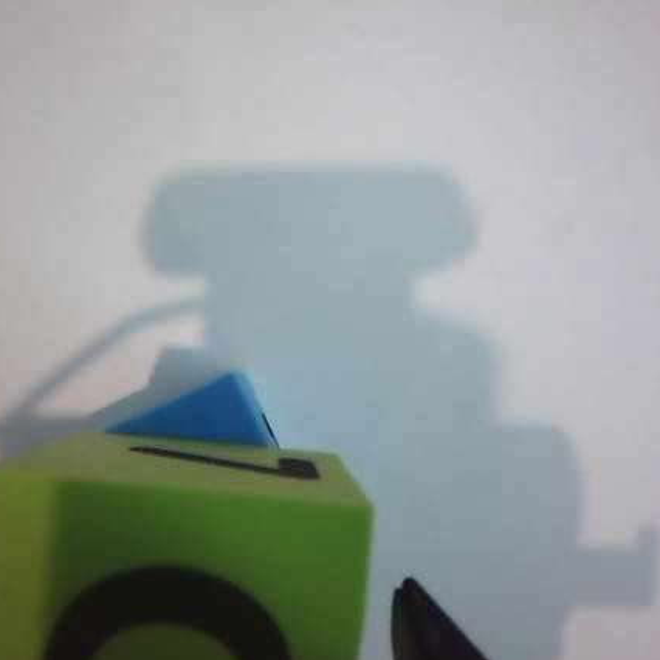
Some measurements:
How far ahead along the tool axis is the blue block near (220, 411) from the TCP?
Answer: 2.4 in.
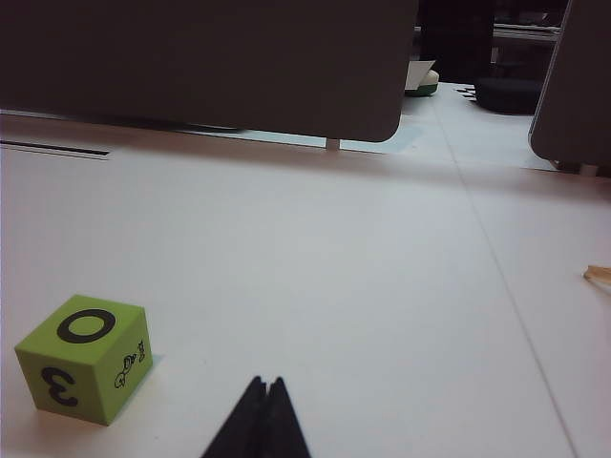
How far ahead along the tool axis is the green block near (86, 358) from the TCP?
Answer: 4.0 in.
